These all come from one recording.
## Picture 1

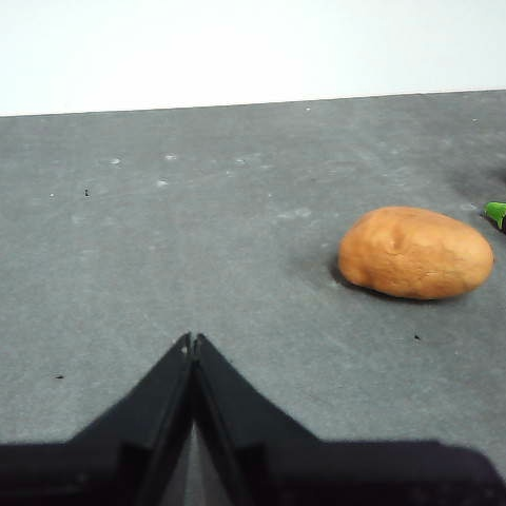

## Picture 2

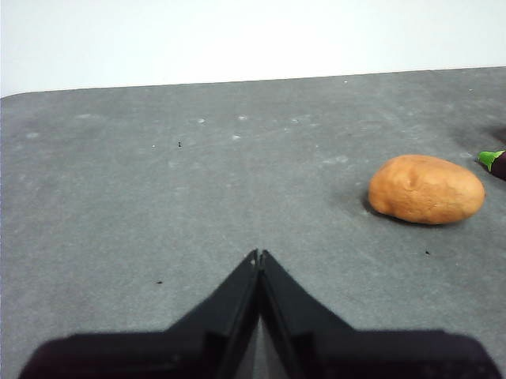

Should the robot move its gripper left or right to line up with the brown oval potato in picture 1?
right
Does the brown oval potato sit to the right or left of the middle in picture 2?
right
